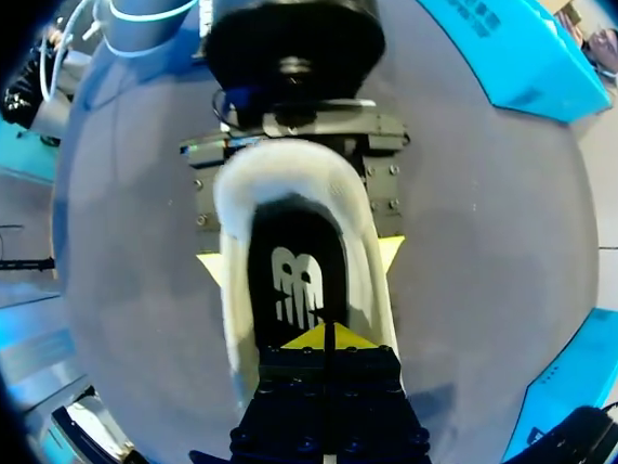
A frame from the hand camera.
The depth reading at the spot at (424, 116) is 178 mm.
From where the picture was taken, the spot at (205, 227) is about 118 mm away.
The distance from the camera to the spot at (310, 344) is 90 mm.
